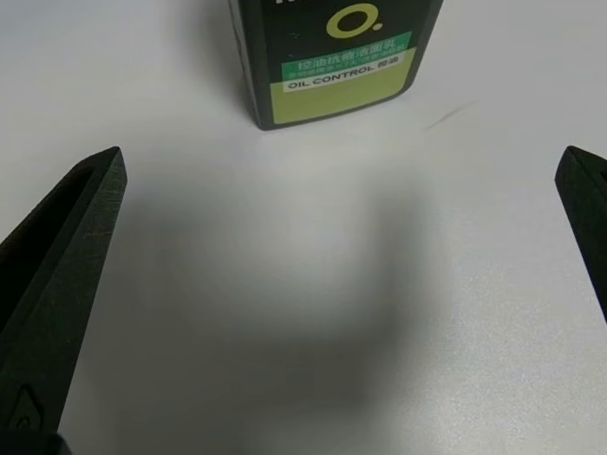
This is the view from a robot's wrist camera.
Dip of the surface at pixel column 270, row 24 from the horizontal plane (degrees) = 88
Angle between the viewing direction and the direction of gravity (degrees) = 16
